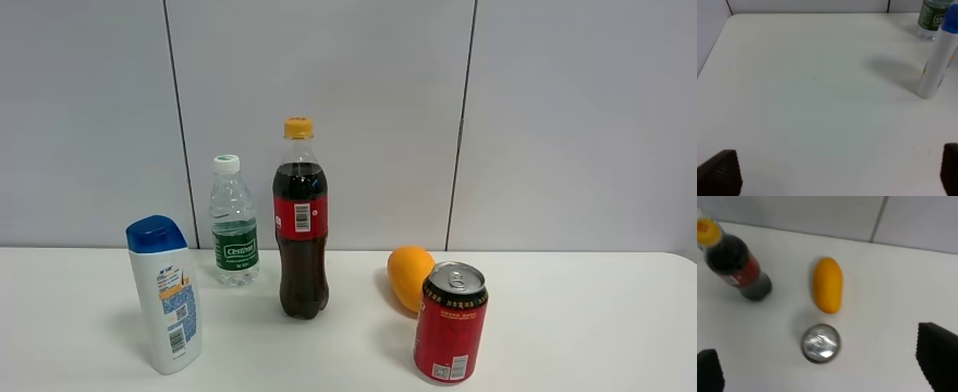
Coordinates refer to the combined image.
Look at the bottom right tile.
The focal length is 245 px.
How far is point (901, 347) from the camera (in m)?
0.475
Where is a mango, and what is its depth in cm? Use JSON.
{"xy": [827, 284], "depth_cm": 48.2}
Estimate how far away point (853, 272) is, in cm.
53.0
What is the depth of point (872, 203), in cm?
45.2
